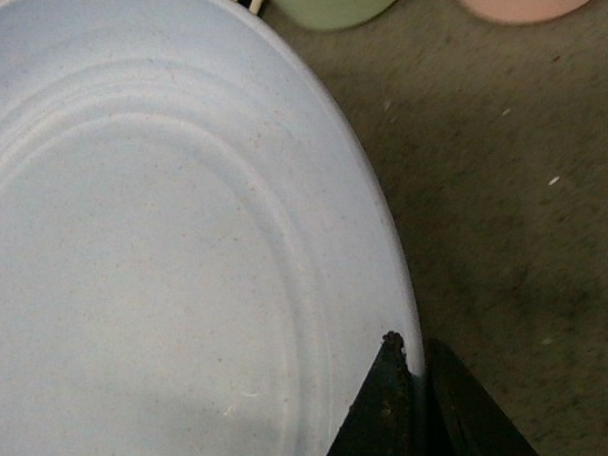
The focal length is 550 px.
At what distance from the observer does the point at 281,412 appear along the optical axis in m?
0.124

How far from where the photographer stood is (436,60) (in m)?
0.319

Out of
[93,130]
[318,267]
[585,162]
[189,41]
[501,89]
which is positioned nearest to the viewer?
[318,267]

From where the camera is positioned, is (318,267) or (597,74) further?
(597,74)

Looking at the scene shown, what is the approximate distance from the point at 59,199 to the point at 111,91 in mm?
36

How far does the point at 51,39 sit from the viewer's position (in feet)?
0.536

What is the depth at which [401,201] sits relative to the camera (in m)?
0.286

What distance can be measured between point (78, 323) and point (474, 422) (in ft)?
0.391

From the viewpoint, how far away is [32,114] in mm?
177

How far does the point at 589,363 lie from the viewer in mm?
212

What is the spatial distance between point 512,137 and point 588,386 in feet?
0.428

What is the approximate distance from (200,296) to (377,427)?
74 mm

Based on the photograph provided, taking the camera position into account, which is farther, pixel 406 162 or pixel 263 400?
pixel 406 162

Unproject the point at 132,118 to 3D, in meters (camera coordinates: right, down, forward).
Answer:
(-0.048, -0.031, 0.160)

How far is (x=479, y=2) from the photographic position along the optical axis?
0.992 ft

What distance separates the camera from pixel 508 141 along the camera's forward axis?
27.6cm

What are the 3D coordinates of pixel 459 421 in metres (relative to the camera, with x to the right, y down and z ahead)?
(0.022, 0.027, 0.075)

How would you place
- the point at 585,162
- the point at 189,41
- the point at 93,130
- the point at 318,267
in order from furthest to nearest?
the point at 585,162, the point at 93,130, the point at 189,41, the point at 318,267

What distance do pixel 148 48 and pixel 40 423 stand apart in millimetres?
109

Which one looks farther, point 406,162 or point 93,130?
point 406,162

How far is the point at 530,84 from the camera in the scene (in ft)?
0.941

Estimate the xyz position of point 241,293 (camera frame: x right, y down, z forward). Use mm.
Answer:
(-15, 16, 133)

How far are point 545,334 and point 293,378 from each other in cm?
14.8
